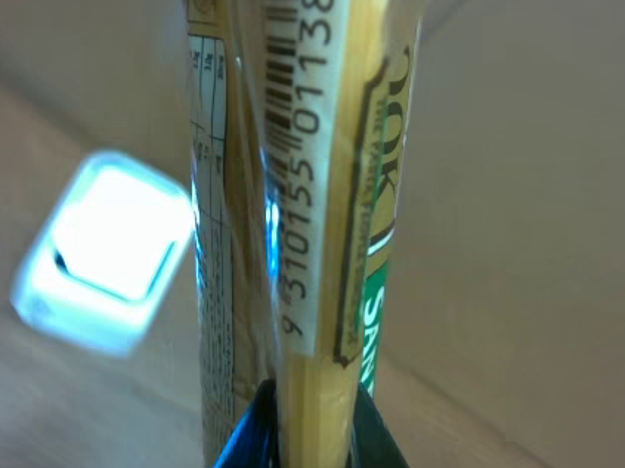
- Where along the depth axis is pixel [610, 318], counting from the camera in cm? Tell me briefly.
- The camera is separated from pixel [610, 318] by 38.3 cm.
- Can you tell how far pixel [2, 155] is from the camera in cm? Tell me briefly.
- The camera depth at pixel [2, 155] is 39.7 cm.
- Looking at this photo, is pixel [189, 403] farther from the camera than pixel [497, 462]?
- no
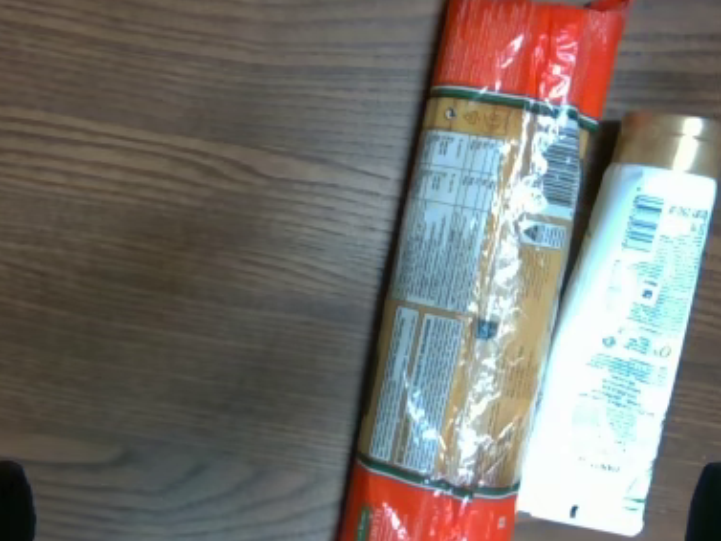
- Where along the depth axis is pixel [467, 44], counting from the camera in cm? Tell me briefly.
- The camera is separated from pixel [467, 44] by 28.6 cm.
- Can you tell how far pixel [35, 417] is from the camera in cm? Tell me briefly.
- The camera depth at pixel [35, 417] is 31.5 cm.
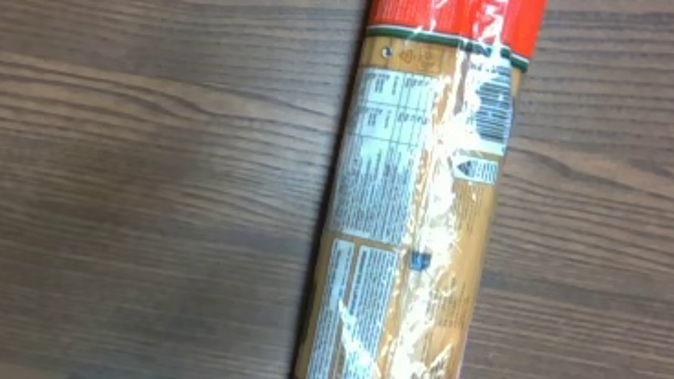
- Where along the depth axis is pixel [30, 196], counting from the camera in cm? Tell me briefly.
- The camera is separated from pixel [30, 196] by 29.7 cm.
- Can you tell how far pixel [130, 75] is from the camera in cm? Tell me briefly.
- The camera depth at pixel [130, 75] is 30.1 cm.
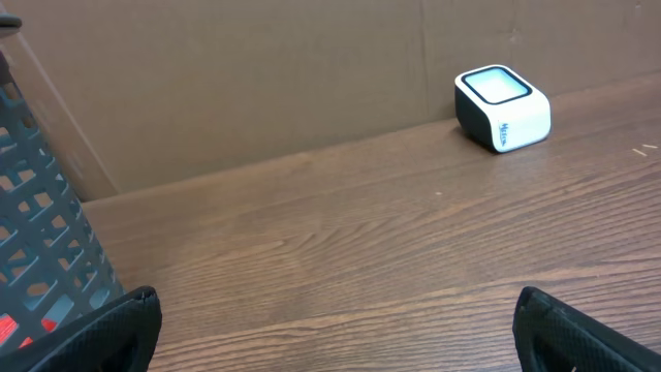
- Where along the depth axis is pixel [321, 14], counting from the camera in cm? Tell me briefly.
- The camera is separated from pixel [321, 14] by 53.6 cm.
- Can you tell how far pixel [80, 309] is from the camera in cm? Tell me briefly.
- The camera depth at pixel [80, 309] is 25.5 cm.
